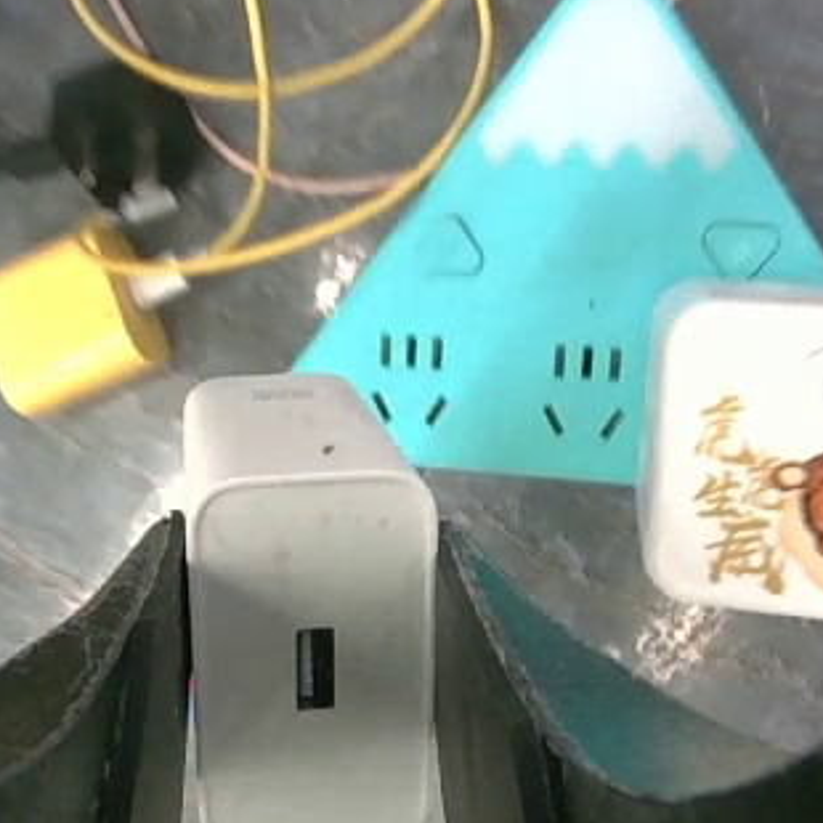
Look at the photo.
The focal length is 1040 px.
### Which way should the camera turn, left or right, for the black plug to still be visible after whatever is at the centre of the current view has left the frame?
left

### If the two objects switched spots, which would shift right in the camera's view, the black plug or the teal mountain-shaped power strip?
the black plug

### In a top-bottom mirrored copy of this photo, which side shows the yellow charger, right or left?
left

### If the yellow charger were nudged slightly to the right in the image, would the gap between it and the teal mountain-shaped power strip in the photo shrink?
yes

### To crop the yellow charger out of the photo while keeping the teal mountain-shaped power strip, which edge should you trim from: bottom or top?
bottom

